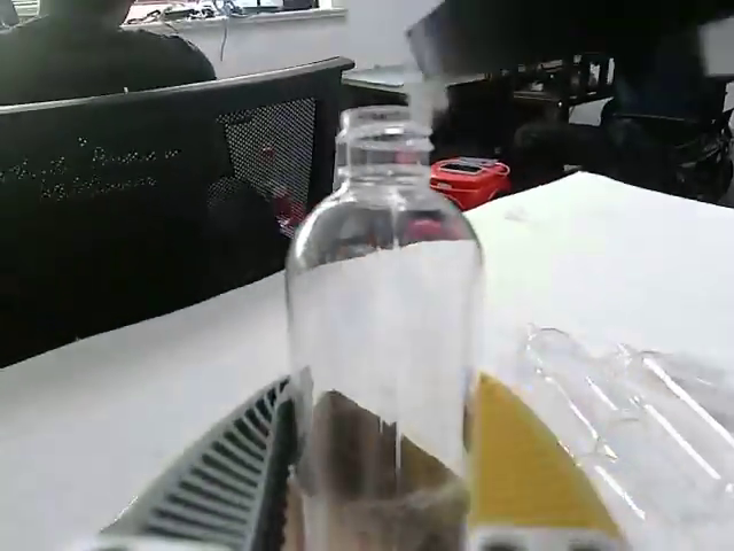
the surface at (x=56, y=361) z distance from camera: 0.437 metres
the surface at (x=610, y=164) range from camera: 1.720 metres
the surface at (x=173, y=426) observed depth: 0.355 metres
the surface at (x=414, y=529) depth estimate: 0.111 metres
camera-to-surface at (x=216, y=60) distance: 1.965 metres
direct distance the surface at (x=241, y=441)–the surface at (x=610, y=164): 1.861 metres
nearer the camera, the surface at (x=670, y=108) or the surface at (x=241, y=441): The surface at (x=241, y=441)
